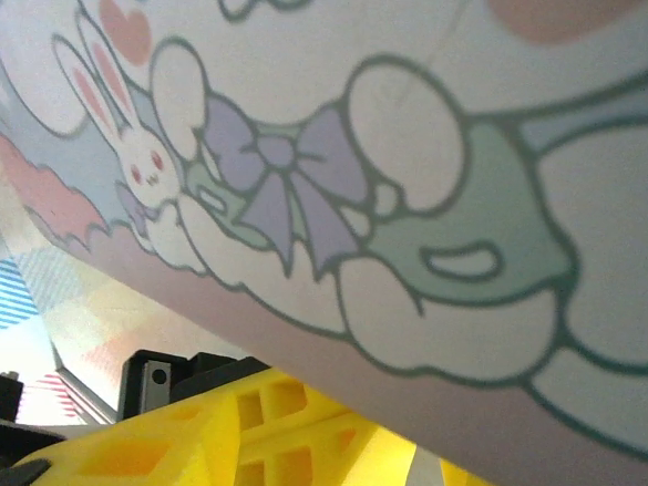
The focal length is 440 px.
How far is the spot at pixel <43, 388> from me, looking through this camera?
The camera sees the spot at pixel <43, 388> at a depth of 24.0 inches.
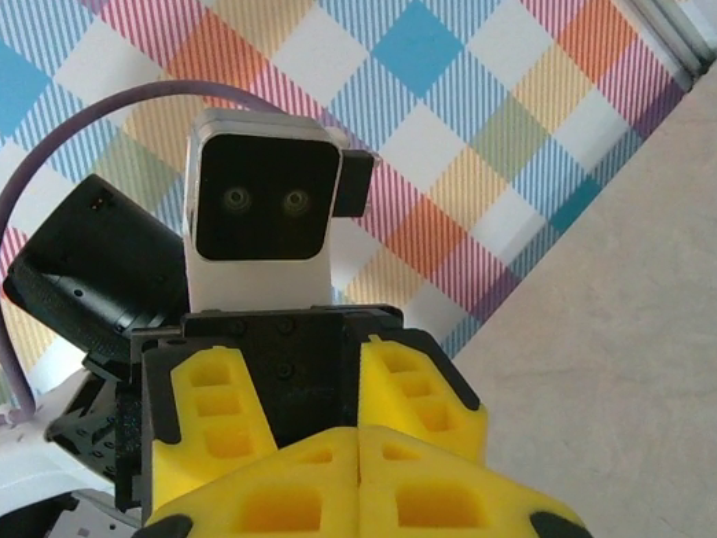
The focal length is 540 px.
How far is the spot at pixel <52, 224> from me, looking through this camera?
The camera sees the spot at pixel <52, 224> at a depth of 8.4 inches.
